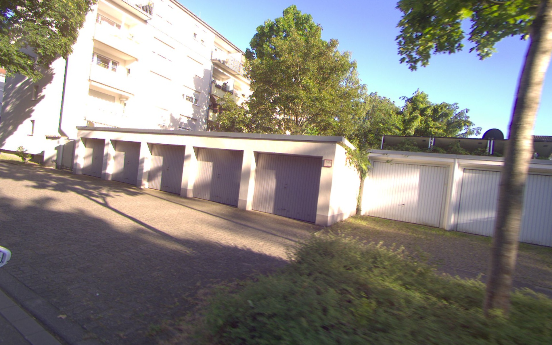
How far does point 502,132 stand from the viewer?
37.2ft

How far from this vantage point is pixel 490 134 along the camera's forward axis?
11.5 meters

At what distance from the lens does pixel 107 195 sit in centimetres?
958

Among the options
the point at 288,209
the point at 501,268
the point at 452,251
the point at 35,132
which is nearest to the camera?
the point at 501,268

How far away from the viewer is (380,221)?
1008cm

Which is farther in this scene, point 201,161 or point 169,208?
point 201,161

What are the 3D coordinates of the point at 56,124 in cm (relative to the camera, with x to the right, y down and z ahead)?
(-1616, -393, 2081)

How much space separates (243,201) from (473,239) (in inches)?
283

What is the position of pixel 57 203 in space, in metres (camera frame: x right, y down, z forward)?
(-5.72, 0.58, 7.37)

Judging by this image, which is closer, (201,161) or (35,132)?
(201,161)

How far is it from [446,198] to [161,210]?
368 inches

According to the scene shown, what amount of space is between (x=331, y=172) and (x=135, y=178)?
374 inches

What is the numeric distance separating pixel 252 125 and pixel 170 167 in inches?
243

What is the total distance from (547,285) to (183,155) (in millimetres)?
11122

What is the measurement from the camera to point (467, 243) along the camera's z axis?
7.99m

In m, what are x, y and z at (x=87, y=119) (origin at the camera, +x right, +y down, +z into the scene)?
(-13.30, -4.09, 19.86)

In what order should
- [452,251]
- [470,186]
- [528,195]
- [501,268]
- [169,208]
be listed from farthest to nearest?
[470,186] > [169,208] > [452,251] > [501,268] > [528,195]

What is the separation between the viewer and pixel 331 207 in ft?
26.4

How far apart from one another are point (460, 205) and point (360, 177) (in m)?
3.43

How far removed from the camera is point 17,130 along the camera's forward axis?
2389cm

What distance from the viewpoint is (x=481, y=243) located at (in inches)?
321

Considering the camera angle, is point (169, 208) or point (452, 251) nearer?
point (452, 251)

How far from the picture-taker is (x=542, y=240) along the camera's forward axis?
8685mm
